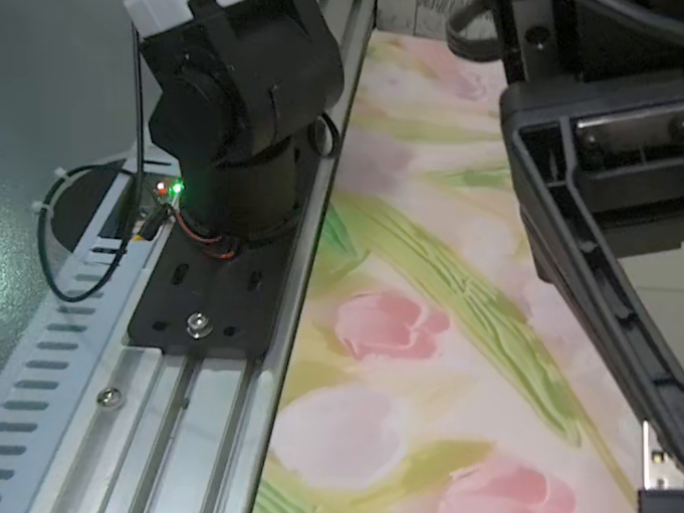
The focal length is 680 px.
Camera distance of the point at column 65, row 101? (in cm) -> Maybe 56.9 cm.
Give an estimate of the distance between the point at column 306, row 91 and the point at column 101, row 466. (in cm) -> ~19.8 cm
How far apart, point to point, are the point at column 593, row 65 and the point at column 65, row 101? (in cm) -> Roughly 48.9 cm.
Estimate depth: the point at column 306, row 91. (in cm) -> About 39.1 cm from the camera.
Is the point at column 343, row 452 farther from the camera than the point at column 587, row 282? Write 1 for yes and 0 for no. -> 1
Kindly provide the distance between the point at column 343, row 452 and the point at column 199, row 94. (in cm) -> Somewhere around 18.5 cm.
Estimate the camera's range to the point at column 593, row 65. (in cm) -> 14.6 cm, roughly.
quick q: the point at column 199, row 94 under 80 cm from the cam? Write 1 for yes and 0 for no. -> 1
